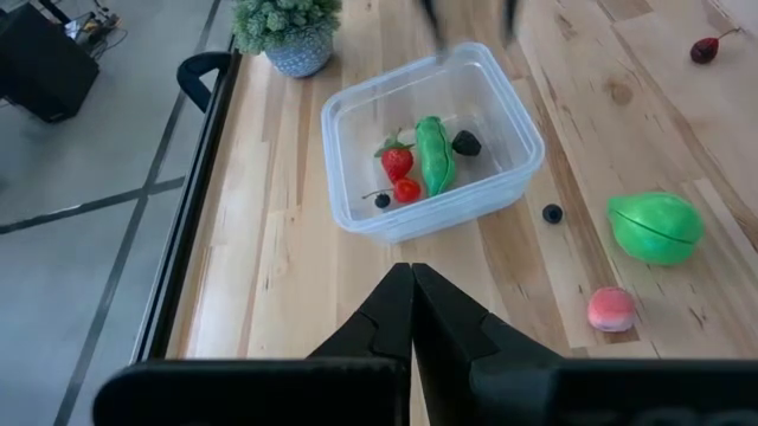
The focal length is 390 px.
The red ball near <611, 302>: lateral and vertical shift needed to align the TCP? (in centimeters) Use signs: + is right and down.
(14.0, 8.3)

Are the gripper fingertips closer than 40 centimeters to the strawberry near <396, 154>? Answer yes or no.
Yes.

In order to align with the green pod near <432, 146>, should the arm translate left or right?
right

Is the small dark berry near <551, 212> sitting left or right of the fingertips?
right

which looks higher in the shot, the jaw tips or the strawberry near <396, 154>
The strawberry near <396, 154>.

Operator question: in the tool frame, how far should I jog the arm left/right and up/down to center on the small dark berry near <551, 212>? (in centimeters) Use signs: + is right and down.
(12.5, 4.7)

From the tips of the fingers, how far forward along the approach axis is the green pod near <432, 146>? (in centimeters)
26.1

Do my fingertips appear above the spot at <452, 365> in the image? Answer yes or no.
Yes.

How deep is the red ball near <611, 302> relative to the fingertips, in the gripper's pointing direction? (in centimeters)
11.9

